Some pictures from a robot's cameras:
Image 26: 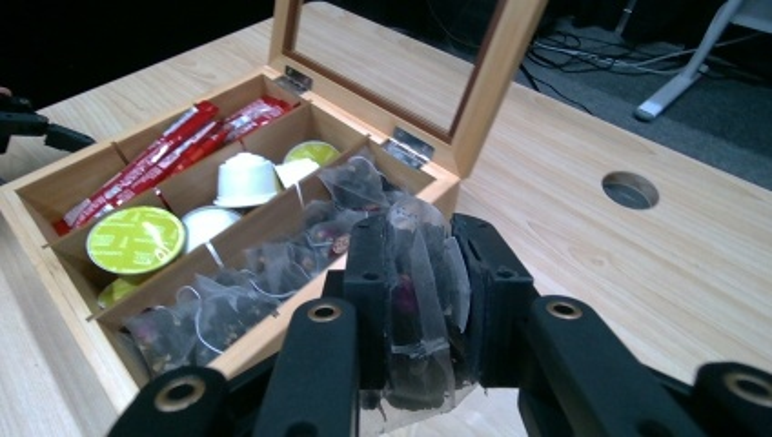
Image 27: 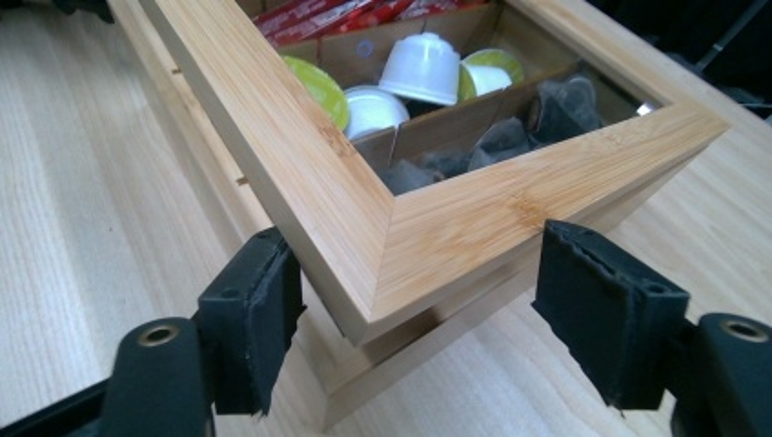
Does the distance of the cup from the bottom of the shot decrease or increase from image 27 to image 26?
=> decrease
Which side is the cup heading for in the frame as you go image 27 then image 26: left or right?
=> left
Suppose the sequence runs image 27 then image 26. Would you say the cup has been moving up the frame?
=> no
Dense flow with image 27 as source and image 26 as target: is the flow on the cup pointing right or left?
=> left
